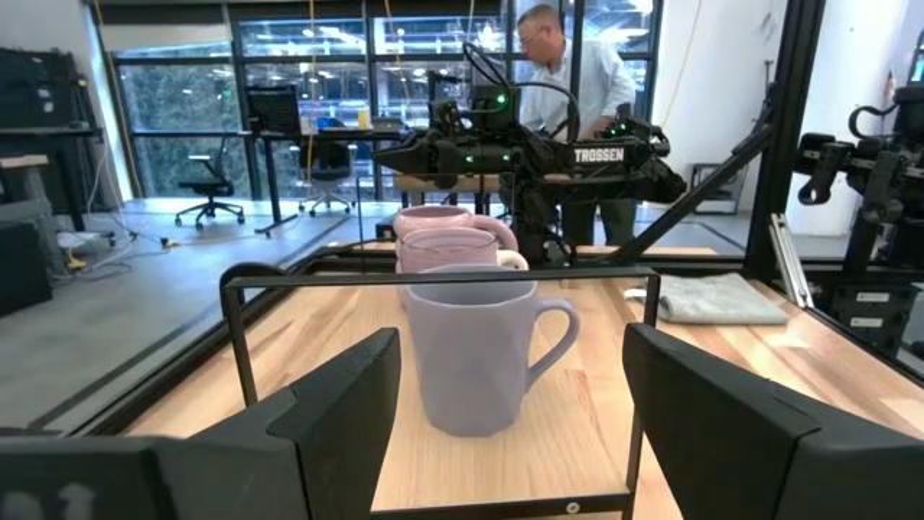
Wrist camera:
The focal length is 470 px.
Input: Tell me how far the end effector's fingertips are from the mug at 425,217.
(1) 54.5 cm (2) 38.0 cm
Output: (2)
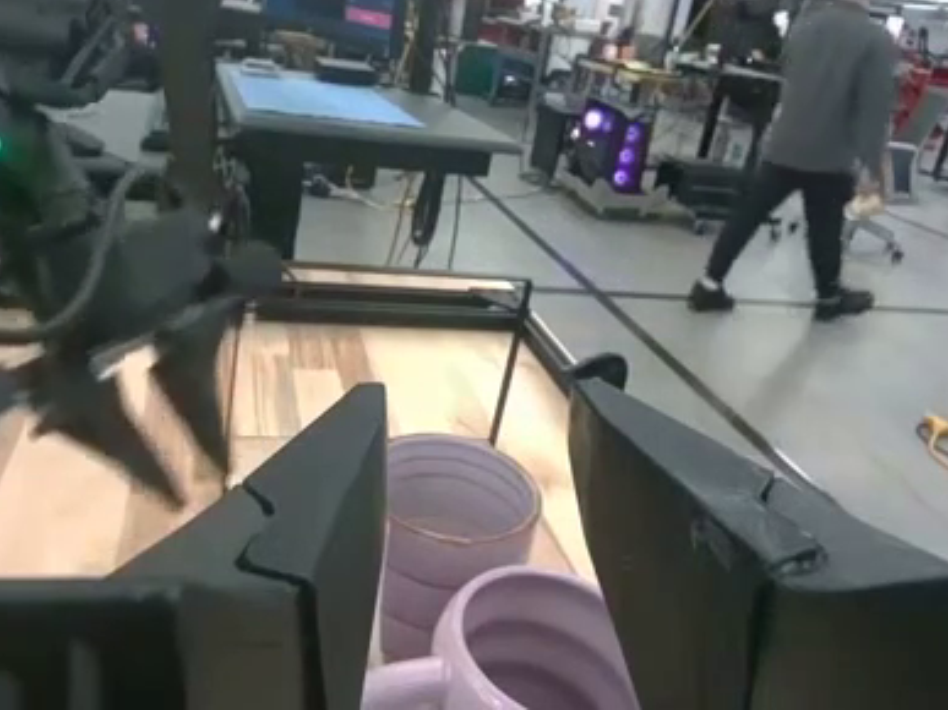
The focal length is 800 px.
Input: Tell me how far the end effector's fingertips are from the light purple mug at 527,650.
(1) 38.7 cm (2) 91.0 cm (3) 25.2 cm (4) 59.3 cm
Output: (3)
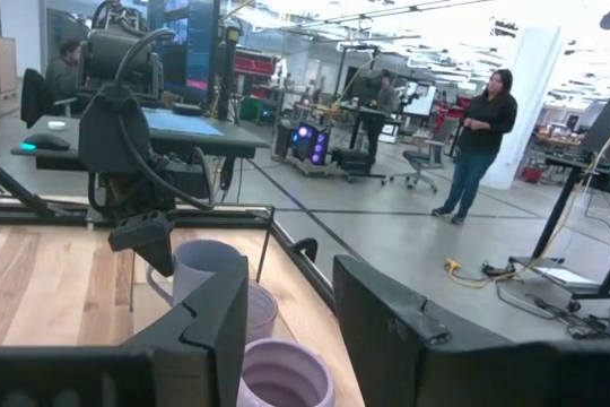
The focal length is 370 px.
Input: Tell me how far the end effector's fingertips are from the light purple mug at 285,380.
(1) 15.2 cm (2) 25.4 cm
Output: (2)
